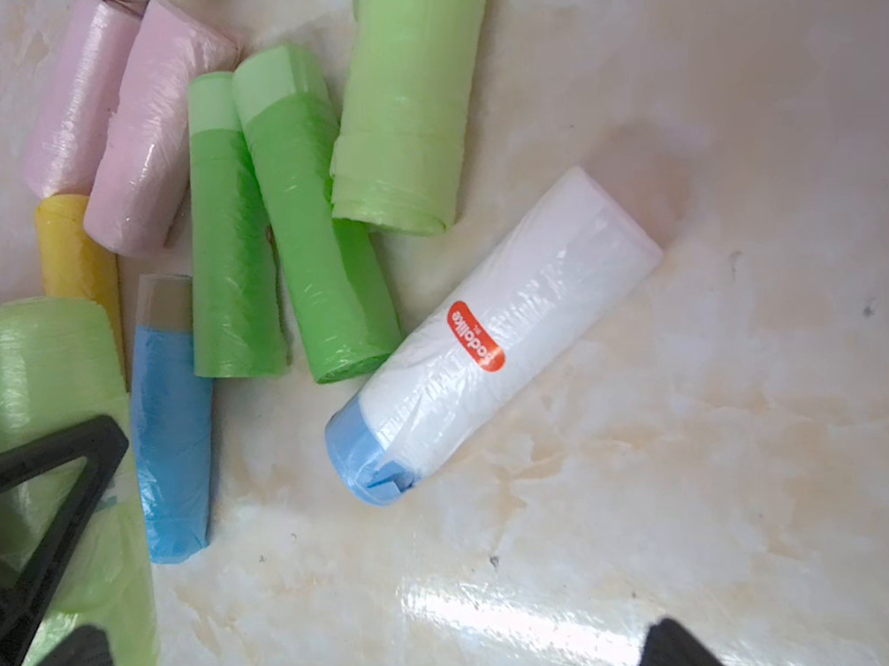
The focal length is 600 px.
In the photo, does the pink roll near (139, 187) sit to the right or to the left of the fingertips?
Options: right | left
=> left
Is 50 cm of forward travel too little to carry the fingertips to the point where they line up with the pink roll?
Options: Yes | No
=> No
